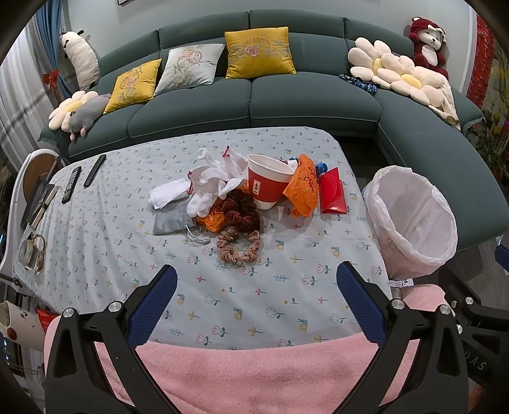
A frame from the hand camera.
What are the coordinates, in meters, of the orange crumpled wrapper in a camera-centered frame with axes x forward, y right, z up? (0.308, 0.078, 0.030)
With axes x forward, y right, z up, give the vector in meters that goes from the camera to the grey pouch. (0.367, -0.168, -0.026)
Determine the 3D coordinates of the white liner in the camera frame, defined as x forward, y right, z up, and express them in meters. (0.430, 0.443, -0.037)
